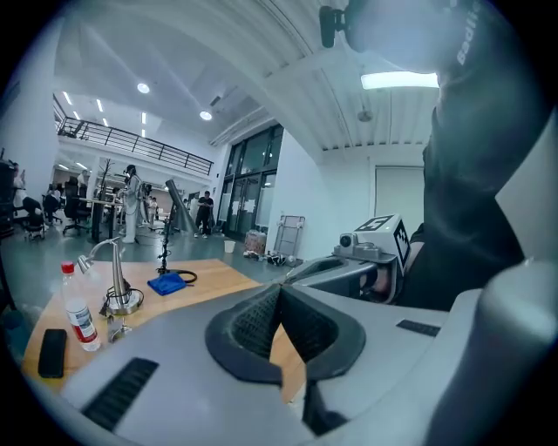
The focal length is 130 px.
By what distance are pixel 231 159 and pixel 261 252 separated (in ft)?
15.651

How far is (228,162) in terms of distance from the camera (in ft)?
19.062

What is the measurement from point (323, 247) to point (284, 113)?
242.1 centimetres

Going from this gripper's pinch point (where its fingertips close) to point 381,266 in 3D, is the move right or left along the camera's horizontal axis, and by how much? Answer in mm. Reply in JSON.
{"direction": "right", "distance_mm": 112}

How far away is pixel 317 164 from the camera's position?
2.866 meters

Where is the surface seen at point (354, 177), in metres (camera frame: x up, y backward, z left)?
(0.898, -2.374, -1.519)

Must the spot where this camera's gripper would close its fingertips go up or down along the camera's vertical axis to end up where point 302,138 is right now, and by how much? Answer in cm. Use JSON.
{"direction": "up", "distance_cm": 149.6}

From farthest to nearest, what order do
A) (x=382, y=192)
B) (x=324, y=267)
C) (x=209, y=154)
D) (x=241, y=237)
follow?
(x=209, y=154) > (x=241, y=237) > (x=382, y=192) > (x=324, y=267)

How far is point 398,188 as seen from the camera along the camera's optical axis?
6.397ft

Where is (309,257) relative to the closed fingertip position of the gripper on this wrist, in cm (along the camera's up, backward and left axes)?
(-71.1, -259.0, -64.6)

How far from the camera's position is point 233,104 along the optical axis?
358.6cm

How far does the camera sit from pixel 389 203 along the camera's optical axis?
2050 millimetres

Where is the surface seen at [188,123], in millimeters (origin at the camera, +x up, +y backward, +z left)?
(4223, -4180, 3866)

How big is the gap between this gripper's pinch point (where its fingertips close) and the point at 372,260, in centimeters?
10.8

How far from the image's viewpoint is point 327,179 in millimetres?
2706

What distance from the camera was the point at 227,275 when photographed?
0.794 m

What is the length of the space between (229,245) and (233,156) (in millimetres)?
4530

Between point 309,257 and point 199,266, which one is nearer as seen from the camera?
point 199,266

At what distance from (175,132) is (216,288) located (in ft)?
22.522

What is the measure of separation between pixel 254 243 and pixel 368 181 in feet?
10.110

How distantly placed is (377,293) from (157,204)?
21.640 feet

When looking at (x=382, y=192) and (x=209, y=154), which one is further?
(x=209, y=154)

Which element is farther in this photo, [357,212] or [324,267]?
[357,212]

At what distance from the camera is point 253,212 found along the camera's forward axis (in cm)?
433.9

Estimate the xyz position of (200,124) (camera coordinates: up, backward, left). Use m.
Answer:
(4.200, -4.376, 3.393)

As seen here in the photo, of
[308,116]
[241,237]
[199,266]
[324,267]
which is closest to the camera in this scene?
[324,267]

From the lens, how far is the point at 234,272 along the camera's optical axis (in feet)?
2.859
